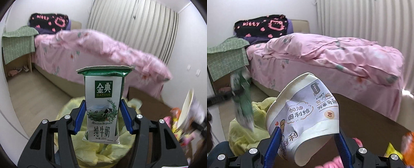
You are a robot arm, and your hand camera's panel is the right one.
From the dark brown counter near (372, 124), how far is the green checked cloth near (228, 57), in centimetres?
166.9 centimetres
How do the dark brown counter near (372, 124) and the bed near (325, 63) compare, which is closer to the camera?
the dark brown counter
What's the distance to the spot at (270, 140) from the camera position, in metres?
0.082 metres
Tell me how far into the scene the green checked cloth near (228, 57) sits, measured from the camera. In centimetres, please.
122.3 centimetres
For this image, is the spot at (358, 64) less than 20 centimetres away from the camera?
nope
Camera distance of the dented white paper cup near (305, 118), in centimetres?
10.3 centimetres
